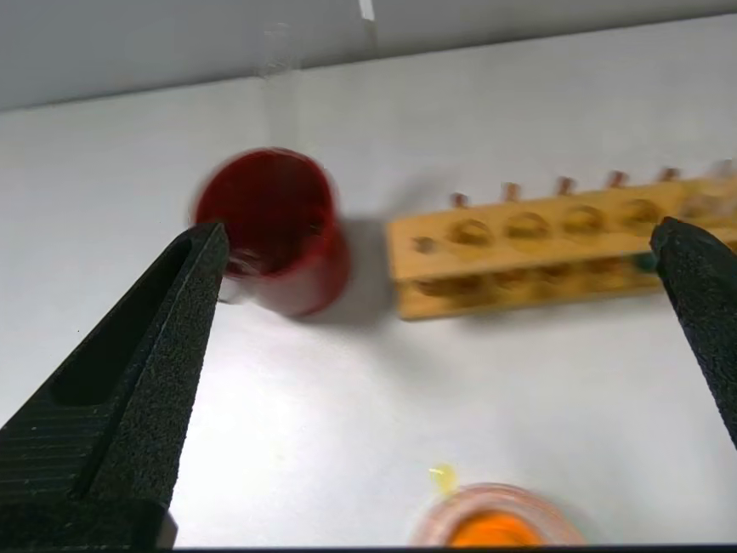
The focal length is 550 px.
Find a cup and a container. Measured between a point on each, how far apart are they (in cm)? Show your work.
Cup: at (269, 223), depth ≈ 36.0 cm
Container: at (495, 534), depth ≈ 30.2 cm
Gap in the image plane ≈ 22.4 cm
Depth gap = 36.0 − 30.2 = 5.8 cm
Distance = √(gap in the image plane² + depth gap²) = √(22.4² + 5.8²) = 23.1 cm
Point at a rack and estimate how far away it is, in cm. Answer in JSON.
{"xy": [584, 231], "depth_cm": 28.5}
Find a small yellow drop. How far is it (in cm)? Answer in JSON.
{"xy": [442, 479], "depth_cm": 32.3}
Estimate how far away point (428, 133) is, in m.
0.414
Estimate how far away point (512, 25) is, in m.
0.432
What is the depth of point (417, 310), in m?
0.350
